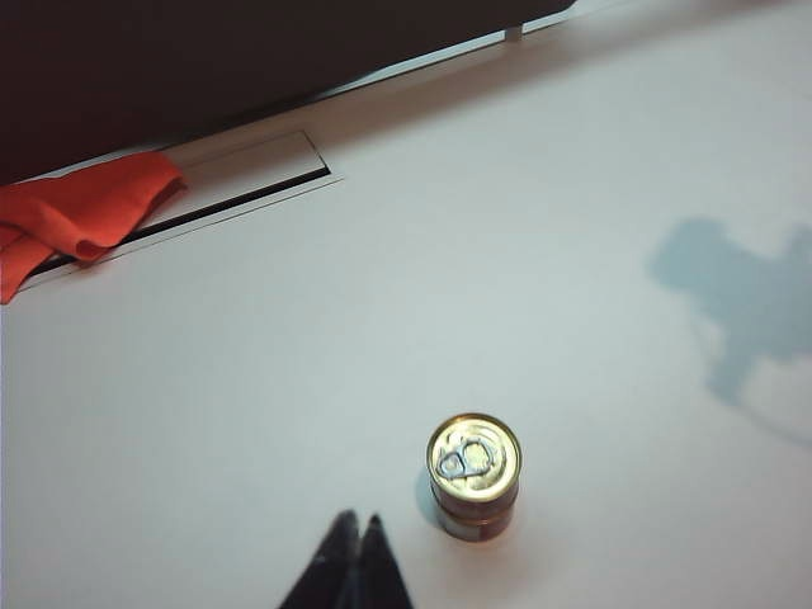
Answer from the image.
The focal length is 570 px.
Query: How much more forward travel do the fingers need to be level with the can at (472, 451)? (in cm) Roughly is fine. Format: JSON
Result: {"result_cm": 19}
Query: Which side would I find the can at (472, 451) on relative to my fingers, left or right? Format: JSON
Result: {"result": "right"}
